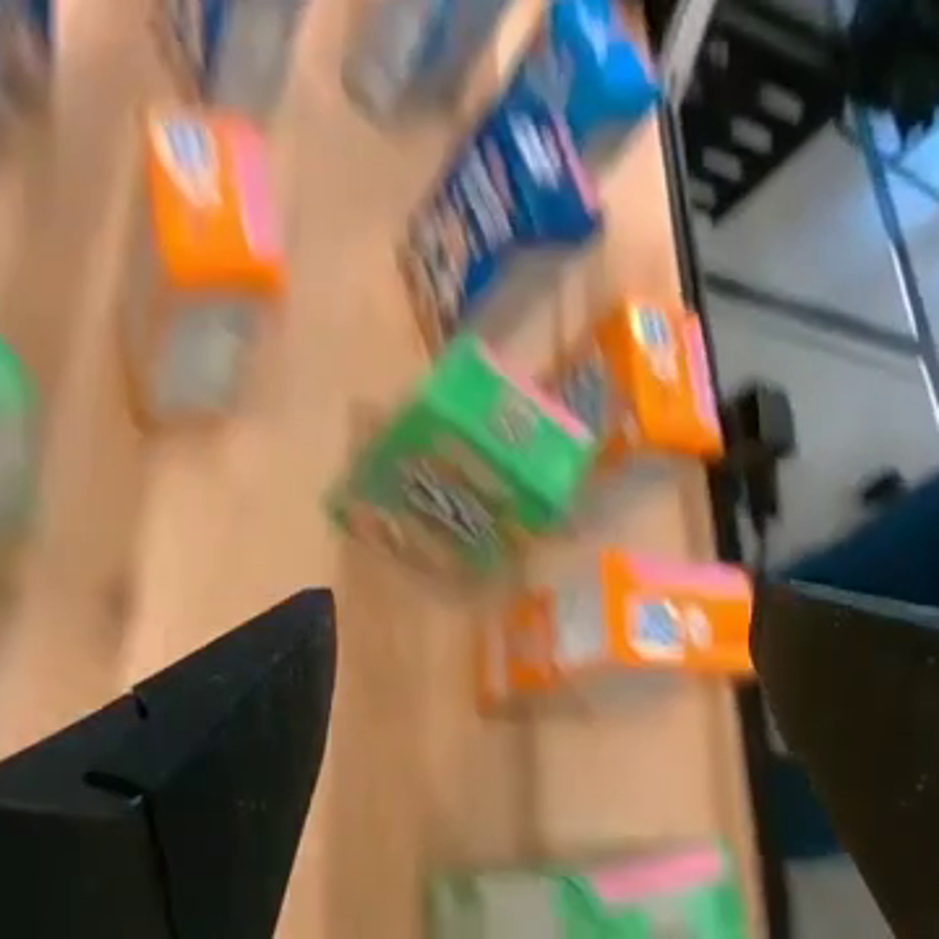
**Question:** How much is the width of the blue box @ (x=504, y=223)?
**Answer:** approximately 0.078 meters

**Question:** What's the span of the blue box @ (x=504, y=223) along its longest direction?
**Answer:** approximately 0.122 meters

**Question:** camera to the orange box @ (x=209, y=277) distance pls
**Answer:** approximately 0.306 meters

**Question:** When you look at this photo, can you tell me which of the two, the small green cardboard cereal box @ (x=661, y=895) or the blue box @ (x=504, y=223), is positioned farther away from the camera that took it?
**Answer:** the blue box

